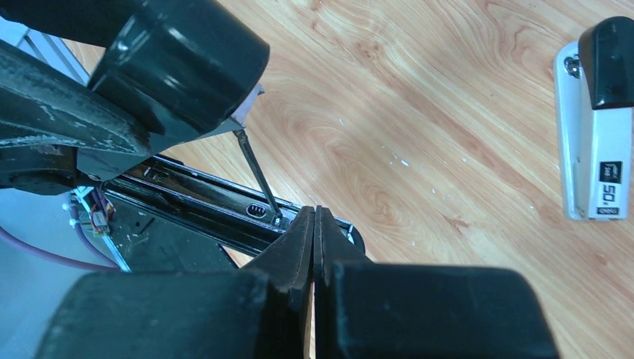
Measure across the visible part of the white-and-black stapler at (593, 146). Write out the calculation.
Actual size ≈ 14.0 cm
Endpoints: (593, 26), (593, 219)
Size in the image = 219 - 26 = 193 px
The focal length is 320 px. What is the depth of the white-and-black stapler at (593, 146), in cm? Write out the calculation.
Depth = focal length × actual size / size in the image = 320 × 14.0 / 193 = 23.2 cm
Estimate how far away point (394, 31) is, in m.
0.331
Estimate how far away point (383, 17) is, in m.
0.336
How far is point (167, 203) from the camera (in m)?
0.164
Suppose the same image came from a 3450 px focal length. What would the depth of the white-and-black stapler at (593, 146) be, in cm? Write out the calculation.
Depth = focal length × actual size / size in the image = 3450 × 14.0 / 193 = 250.3 cm
